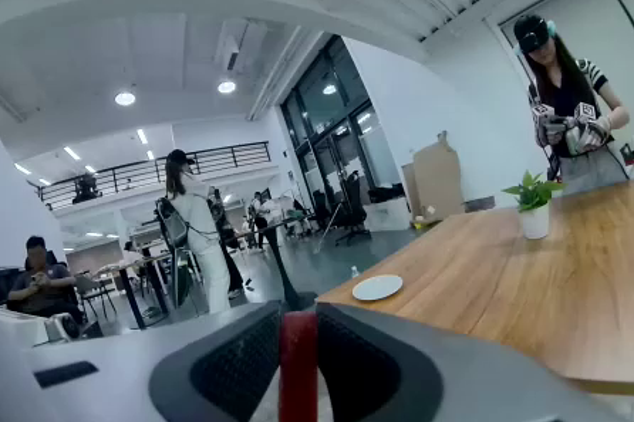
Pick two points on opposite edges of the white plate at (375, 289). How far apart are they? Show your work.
True span ~ 15.8 cm
Opposite edges: (354, 295), (402, 279)
Span in the image = sqrt((402 - 354)**2 + (295 - 279)**2) = 51 px
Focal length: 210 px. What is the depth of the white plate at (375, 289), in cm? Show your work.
Depth = focal length * true span / span in the image = 210 * 15.8 / 51 = 65.1 cm
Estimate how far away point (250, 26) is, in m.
4.225
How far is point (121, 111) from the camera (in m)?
5.330
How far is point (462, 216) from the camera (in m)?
1.048
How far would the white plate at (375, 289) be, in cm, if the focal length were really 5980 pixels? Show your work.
Depth = focal length * true span / span in the image = 5980 * 15.8 / 51 = 1852.6 cm
